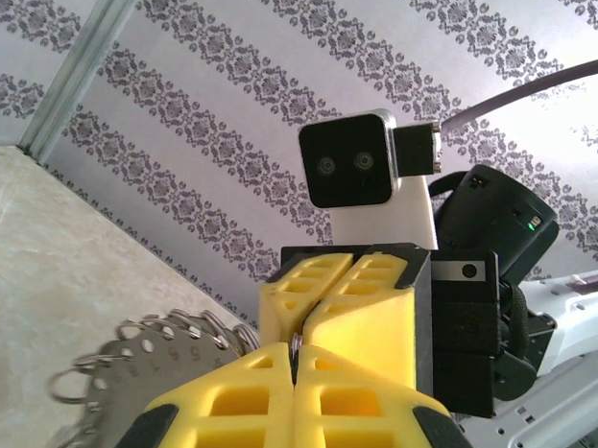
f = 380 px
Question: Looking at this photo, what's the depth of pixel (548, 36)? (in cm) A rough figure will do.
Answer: That's 61 centimeters.

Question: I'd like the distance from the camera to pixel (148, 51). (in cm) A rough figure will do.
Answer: Maybe 66 centimeters.

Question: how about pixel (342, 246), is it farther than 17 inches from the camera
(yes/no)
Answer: no

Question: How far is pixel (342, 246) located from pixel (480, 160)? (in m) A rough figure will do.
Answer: That's roughly 0.56 meters.

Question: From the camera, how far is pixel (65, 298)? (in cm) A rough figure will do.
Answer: Looks like 42 centimeters.

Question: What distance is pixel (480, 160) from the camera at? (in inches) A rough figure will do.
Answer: Pixel (480, 160) sits about 25 inches away.

